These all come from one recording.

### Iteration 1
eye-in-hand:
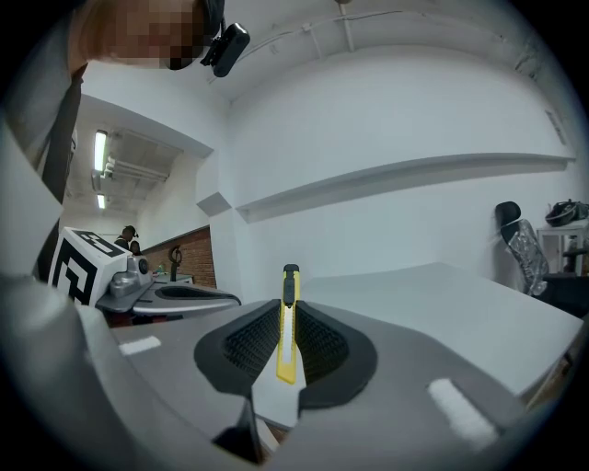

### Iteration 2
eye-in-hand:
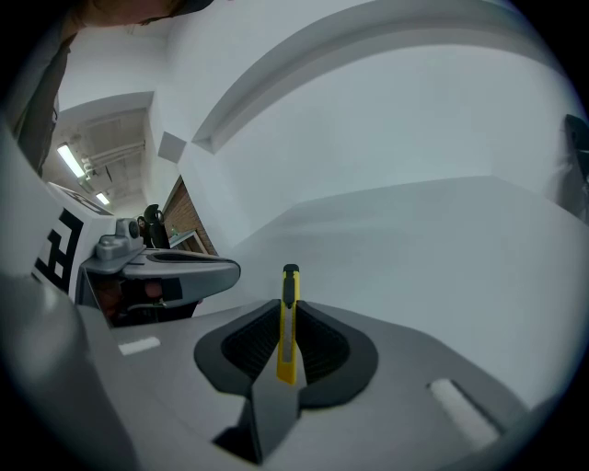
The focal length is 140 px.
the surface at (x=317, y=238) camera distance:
13 inches
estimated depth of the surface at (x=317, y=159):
25 inches
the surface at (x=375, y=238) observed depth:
10 inches
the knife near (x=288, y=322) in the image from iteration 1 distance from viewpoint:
4 inches
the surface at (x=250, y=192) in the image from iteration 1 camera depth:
47 inches
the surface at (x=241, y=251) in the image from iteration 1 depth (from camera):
50 inches
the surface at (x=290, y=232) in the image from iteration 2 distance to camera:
17 inches
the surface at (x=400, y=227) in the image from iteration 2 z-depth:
9 inches
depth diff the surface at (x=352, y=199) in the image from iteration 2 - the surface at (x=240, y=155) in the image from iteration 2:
-13 inches
